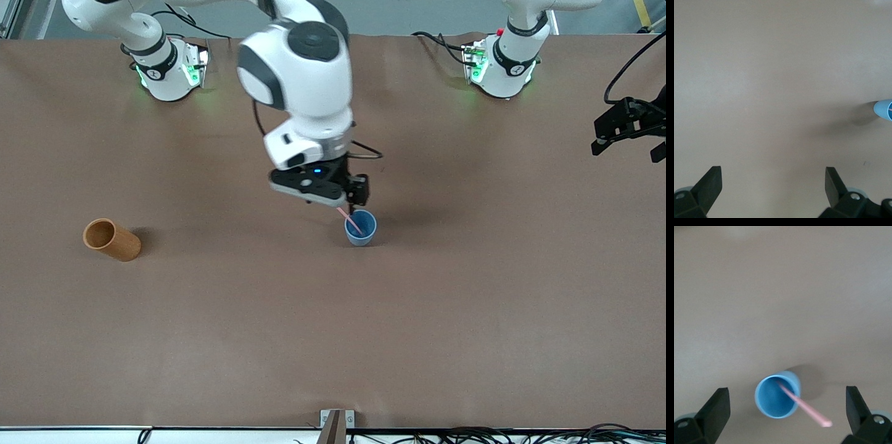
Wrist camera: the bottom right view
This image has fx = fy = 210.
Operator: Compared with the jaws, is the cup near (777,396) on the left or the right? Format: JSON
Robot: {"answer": "left"}
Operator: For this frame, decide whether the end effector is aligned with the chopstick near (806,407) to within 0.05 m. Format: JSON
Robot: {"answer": false}
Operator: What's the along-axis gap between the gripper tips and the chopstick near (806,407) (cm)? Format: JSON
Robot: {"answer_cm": 13.2}
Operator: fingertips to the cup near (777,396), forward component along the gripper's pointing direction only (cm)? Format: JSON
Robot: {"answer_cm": 26.6}
